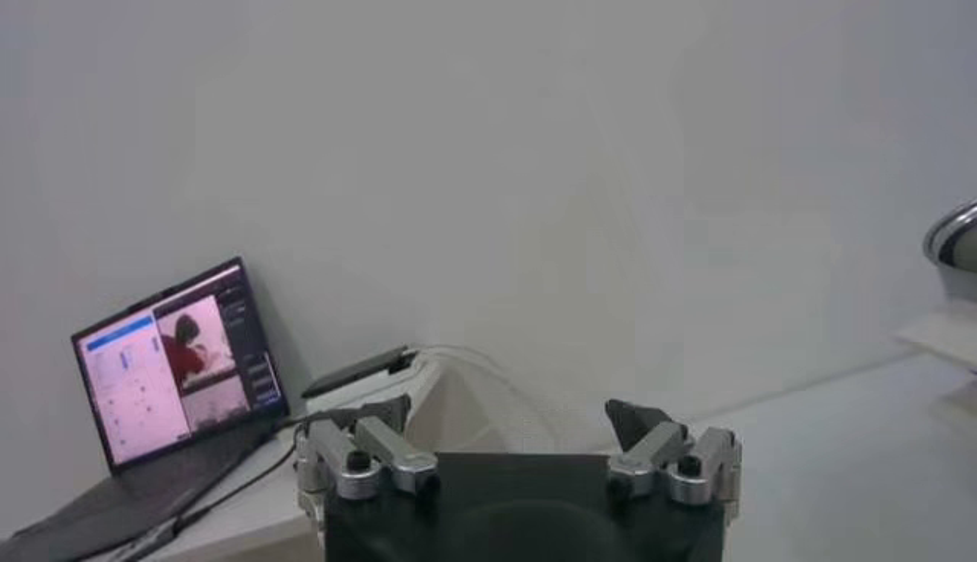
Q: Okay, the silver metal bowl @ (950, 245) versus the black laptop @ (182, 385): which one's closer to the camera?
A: silver metal bowl
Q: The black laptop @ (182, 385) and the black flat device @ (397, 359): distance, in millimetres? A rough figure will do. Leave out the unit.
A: 385
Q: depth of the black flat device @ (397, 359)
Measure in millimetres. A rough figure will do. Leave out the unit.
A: 702
